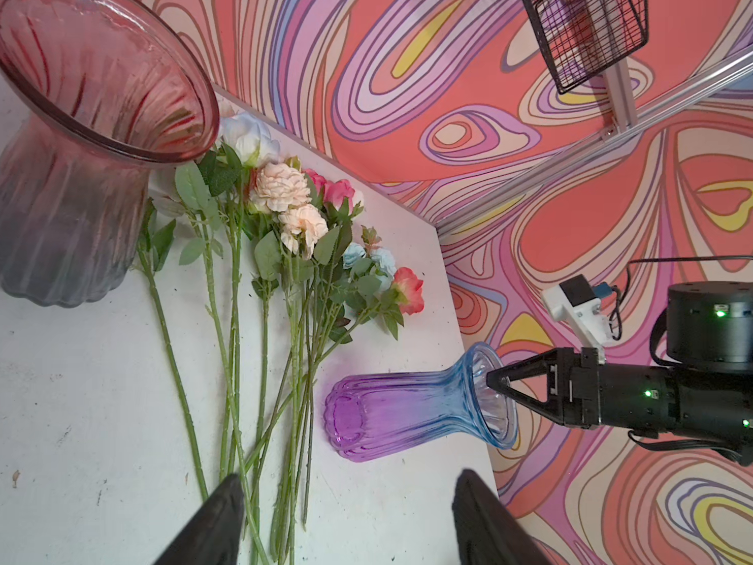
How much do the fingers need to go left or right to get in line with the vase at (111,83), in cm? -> left by 12.7 cm
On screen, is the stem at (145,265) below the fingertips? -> no
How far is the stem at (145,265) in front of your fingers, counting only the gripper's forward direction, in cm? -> 26.7 cm
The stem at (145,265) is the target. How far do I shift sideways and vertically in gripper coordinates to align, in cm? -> left by 20.2 cm, down by 3.9 cm
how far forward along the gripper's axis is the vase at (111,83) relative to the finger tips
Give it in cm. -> 15.8 cm
